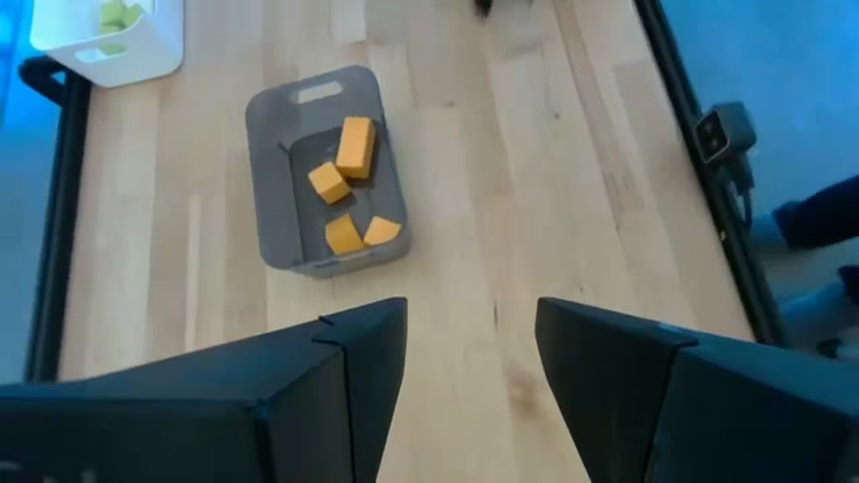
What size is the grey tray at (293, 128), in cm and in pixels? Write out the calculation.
Real span ≈ 20.9 cm
Edge pixels: (299, 81), (343, 273)
Apparent span = √((343 − 299)² + (273 − 81)²) = 197 px
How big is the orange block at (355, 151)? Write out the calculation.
Real span ≈ 6.8 cm
Edge pixels: (351, 177), (361, 118)
Apparent span = √((361 − 351)² + (177 − 118)²) = 60 px
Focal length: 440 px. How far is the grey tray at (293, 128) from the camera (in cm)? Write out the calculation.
Depth = focal length × real span / apparent span = 440 × 20.9 / 197 = 46.7 cm
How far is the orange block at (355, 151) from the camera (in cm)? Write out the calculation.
Depth = focal length × real span / apparent span = 440 × 6.8 / 60 = 49.9 cm
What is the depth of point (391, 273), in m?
0.464
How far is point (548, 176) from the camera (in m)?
0.478
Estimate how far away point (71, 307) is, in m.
0.491
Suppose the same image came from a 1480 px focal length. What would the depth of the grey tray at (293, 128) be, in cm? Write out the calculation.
Depth = focal length × real span / apparent span = 1480 × 20.9 / 197 = 157.0 cm
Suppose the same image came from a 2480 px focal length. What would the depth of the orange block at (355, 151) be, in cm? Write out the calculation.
Depth = focal length × real span / apparent span = 2480 × 6.8 / 60 = 281.1 cm
